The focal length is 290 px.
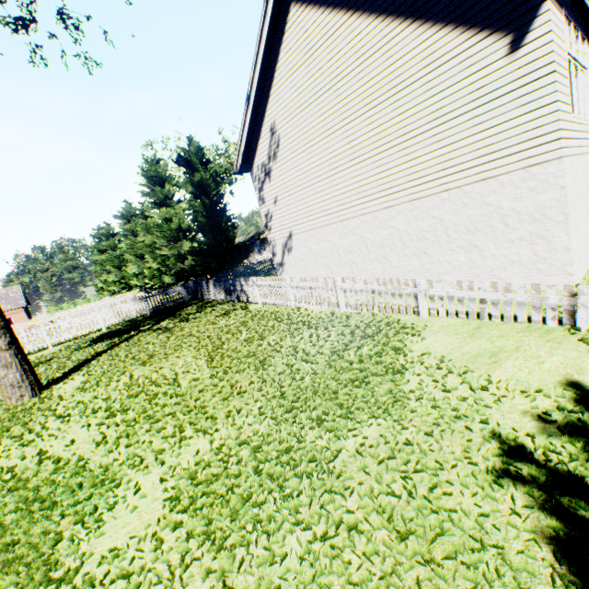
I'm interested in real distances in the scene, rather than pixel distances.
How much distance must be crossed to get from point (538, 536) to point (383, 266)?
7.71m

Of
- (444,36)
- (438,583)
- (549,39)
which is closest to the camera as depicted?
(438,583)

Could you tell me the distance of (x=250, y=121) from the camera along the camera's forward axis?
37.1 ft

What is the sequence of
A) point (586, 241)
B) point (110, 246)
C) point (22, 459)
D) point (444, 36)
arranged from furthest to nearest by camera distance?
point (110, 246)
point (586, 241)
point (444, 36)
point (22, 459)

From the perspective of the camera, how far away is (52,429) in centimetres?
582

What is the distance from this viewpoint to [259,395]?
16.7 ft

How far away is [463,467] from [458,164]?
6.62 m

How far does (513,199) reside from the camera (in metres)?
6.36

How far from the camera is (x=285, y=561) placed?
7.93 ft

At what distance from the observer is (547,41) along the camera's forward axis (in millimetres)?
5309

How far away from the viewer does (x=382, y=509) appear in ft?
8.53

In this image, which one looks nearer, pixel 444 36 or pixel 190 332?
pixel 444 36

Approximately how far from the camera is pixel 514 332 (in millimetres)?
4934

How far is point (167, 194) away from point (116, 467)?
28679mm

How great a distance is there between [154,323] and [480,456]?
51.9ft

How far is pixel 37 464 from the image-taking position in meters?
4.55

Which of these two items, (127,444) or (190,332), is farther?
(190,332)

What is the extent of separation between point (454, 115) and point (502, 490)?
7341 mm

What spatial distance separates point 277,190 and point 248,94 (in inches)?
136

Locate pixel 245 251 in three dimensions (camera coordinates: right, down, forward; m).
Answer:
(-4.23, -3.68, 25.30)

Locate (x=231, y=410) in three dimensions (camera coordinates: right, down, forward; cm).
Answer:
(-102, 188, 475)

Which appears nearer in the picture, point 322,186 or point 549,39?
point 549,39

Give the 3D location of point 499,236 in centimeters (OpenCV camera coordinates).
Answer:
(471, -134, 677)
